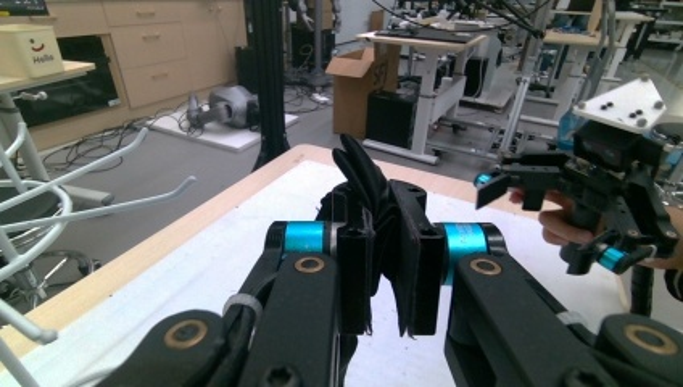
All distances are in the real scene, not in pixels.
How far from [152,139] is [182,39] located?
3.073 feet

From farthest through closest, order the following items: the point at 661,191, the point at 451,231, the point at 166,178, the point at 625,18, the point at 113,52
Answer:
the point at 625,18
the point at 113,52
the point at 166,178
the point at 661,191
the point at 451,231

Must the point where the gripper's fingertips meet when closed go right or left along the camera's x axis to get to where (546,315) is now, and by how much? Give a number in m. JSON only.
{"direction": "right", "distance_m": 0.024}

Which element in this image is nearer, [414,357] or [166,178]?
[414,357]

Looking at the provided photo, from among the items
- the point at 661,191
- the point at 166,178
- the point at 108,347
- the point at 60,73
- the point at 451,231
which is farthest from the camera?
the point at 166,178

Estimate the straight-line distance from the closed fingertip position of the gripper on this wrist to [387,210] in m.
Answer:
0.01

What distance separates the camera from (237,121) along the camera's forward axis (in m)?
2.36

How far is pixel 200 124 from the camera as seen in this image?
93.58 inches

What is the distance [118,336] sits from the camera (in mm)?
335

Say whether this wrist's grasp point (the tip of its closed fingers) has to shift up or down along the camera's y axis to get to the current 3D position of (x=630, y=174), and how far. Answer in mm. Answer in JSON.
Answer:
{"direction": "up", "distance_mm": 22}

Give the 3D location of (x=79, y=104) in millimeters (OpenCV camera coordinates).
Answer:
(-1697, -576, 2245)

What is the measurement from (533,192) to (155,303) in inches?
15.76

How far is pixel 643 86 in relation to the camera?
27.8cm

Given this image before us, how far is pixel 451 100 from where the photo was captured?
92.23 inches

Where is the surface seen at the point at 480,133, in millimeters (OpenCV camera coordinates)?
(1031, -445, 2588)

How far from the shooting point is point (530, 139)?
7.702 ft

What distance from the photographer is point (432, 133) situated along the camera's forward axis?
2.56 m

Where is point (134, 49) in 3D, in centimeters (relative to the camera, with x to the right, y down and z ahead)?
(-144.3, -100.2, 241.6)

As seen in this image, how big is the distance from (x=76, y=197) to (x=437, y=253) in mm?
1922

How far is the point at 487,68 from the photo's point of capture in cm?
321.0

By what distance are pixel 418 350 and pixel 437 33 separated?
2.05 metres

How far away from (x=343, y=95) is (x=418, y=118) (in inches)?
20.92

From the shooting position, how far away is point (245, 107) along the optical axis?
2.33 metres

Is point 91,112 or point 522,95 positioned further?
point 91,112

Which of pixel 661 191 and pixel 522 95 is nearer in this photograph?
pixel 661 191

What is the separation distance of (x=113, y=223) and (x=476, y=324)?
1811mm

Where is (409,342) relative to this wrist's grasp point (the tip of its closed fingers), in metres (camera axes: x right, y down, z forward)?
(0.057, 0.138, 0.226)
